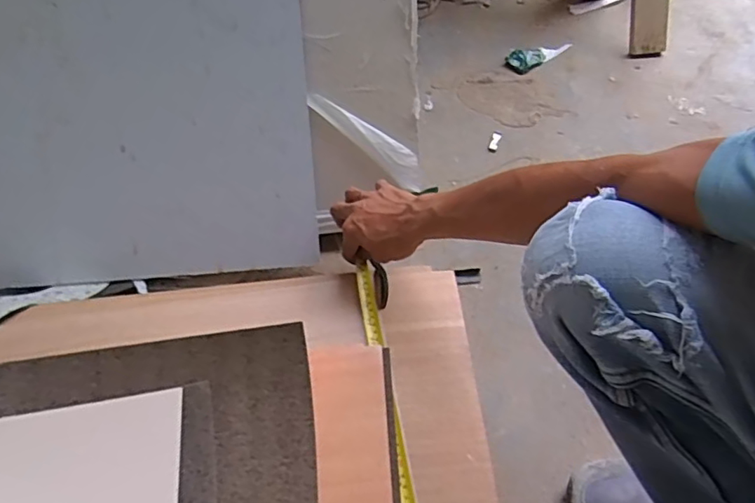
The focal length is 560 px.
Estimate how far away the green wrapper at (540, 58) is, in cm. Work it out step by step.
Edge pixels: (505, 57), (566, 51)
True size ~ 12.7 cm
Size in the image = sqrt((566 - 505)**2 + (57 - 51)**2) = 61 px
Depth = focal length * true size / size in the image = 560 * 12.7 / 61 = 116.6 cm
